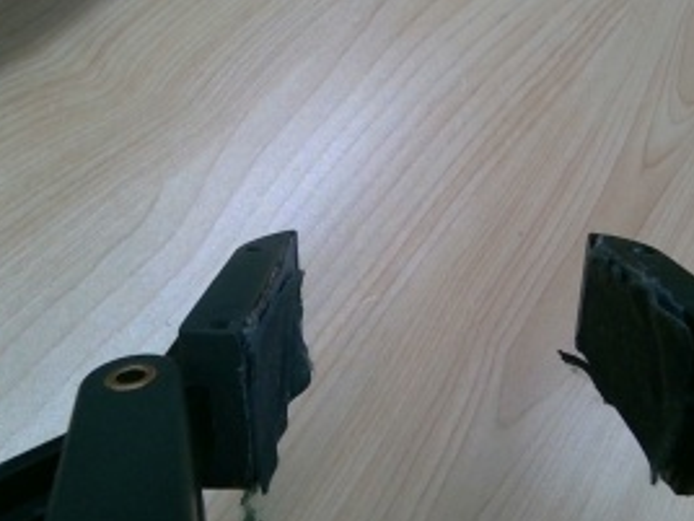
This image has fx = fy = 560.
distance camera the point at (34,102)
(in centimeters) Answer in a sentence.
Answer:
From where the picture was taken, the point at (34,102) is about 18.4 centimeters away.
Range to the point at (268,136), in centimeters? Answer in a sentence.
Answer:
The depth of the point at (268,136) is 19.5 centimeters.
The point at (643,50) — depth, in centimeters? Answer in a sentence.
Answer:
The point at (643,50) sits 24.9 centimeters from the camera.
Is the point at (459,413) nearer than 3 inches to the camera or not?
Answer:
no
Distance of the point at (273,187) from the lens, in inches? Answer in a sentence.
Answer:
Seen from the camera, the point at (273,187) lies at a depth of 7.4 inches.
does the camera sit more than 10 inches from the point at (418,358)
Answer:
no
